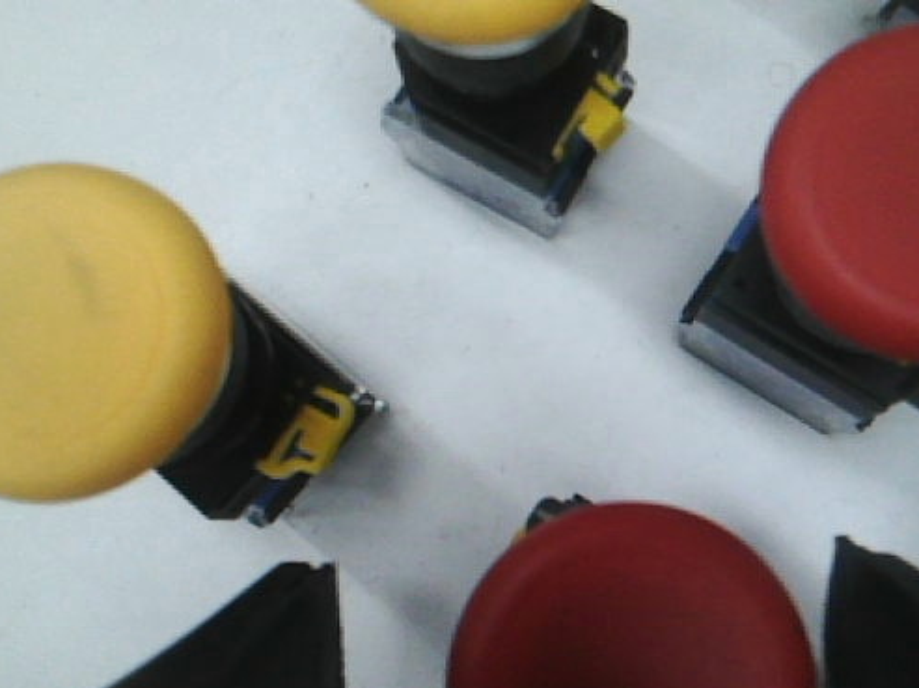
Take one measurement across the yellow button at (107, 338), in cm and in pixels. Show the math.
True size ≈ 3.5 cm
Opposite edges: (107, 170), (107, 487)
Size in pixels = 487 - 170 = 317 px
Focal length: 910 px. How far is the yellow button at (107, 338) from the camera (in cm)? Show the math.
Distance = focal length * true size / size in pixels = 910 * 3.5 / 317 = 10.0 cm
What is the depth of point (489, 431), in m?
0.171
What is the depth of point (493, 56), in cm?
11.8
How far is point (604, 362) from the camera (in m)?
0.173
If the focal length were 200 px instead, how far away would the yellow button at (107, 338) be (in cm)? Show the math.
Distance = focal length * true size / size in pixels = 200 * 3.5 / 317 = 2.2 cm
